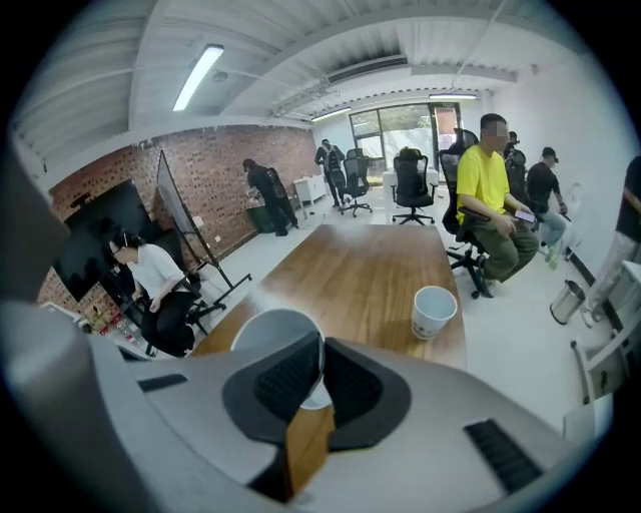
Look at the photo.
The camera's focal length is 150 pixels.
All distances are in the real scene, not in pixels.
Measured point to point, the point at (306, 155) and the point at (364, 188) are 2.98m apart.
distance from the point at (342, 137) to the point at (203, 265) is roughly 5.30m
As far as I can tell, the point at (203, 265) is 2.18m from the camera.
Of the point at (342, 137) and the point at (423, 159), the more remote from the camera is the point at (342, 137).
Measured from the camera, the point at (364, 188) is 2.57m away.
